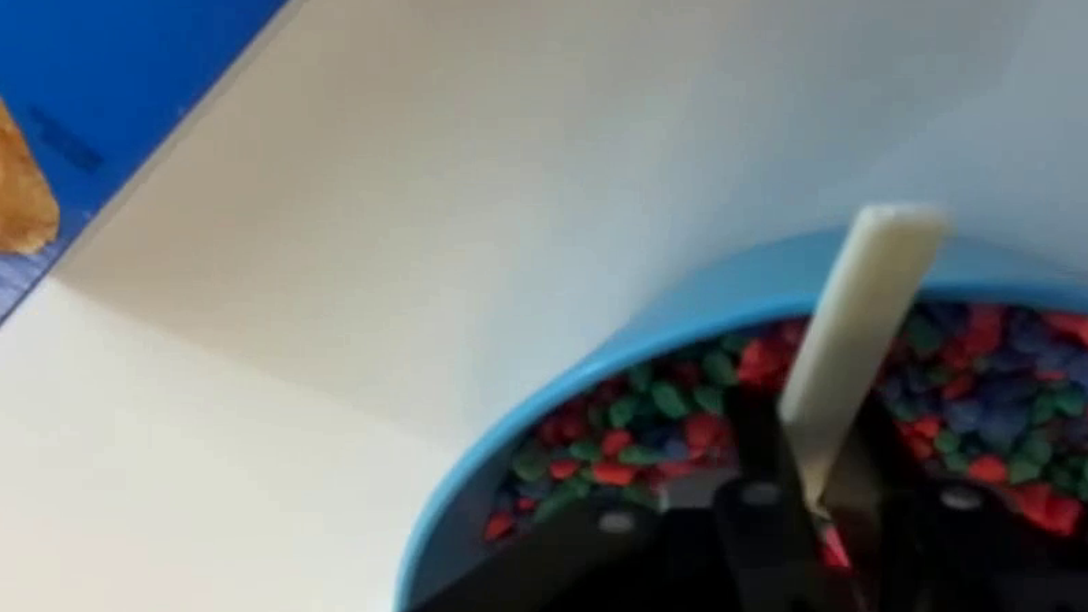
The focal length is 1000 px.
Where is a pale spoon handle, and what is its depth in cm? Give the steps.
Location: (861, 312)
Edges: (806, 331), (882, 365)
Apparent span = sqrt((882 - 806)^2 + (365 - 331)^2) = 83 px
Actual span ≈ 1.2 cm
Distance from the camera = focal length * actual span / apparent span = 1000 * 1.2 / 83 = 14.5 cm
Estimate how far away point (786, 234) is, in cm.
20.0
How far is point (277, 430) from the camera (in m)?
0.244
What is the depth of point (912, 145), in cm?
18.7
